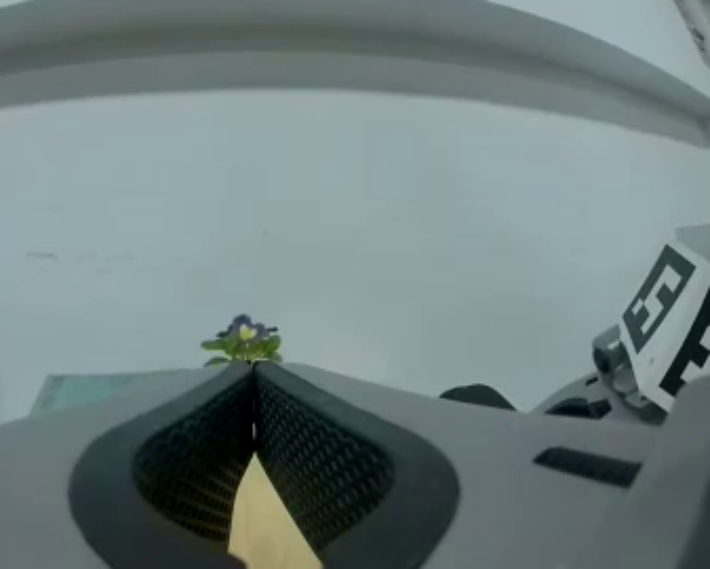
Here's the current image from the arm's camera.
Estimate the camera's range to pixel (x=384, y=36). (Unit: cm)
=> 60.4 centimetres
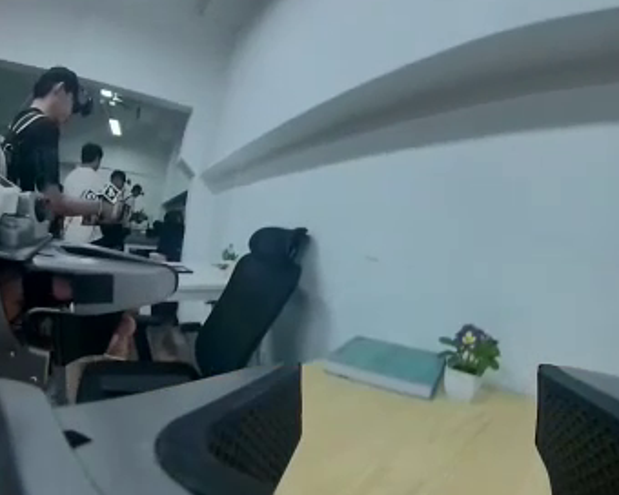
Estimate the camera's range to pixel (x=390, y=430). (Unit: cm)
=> 39.8 centimetres
